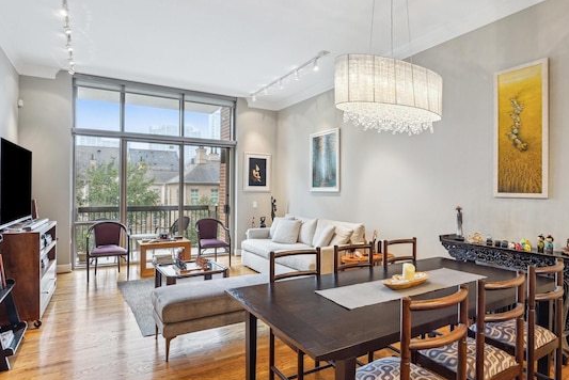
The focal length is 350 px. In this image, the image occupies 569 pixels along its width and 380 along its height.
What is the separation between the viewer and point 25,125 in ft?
17.5

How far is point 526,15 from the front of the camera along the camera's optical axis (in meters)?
3.26

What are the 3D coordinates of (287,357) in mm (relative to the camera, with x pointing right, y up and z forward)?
(28, -1376, 2911)

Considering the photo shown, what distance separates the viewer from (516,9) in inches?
130

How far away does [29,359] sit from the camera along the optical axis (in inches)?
111

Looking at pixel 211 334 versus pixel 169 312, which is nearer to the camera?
pixel 169 312

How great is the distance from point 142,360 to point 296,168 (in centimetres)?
457

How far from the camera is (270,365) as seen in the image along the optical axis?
8.25 feet

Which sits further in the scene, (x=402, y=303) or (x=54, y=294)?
(x=54, y=294)

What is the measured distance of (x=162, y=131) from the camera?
255 inches

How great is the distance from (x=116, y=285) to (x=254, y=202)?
120 inches

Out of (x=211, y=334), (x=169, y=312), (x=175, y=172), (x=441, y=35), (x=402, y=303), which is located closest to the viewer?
(x=402, y=303)

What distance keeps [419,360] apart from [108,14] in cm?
426

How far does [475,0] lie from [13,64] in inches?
229

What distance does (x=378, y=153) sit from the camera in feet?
16.2

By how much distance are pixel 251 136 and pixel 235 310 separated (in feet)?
15.1

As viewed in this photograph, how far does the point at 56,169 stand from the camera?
216 inches

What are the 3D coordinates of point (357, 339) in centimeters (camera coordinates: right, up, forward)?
(31, -64, 152)

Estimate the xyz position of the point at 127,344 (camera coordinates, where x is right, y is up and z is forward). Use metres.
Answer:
(-1.37, -1.35, 3.11)

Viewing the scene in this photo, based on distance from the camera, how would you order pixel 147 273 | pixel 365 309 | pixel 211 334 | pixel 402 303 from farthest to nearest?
pixel 147 273 > pixel 211 334 > pixel 365 309 > pixel 402 303

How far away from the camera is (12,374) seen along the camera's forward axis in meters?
2.61

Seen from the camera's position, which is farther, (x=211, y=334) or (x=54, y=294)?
(x=54, y=294)

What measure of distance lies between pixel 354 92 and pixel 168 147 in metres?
4.80
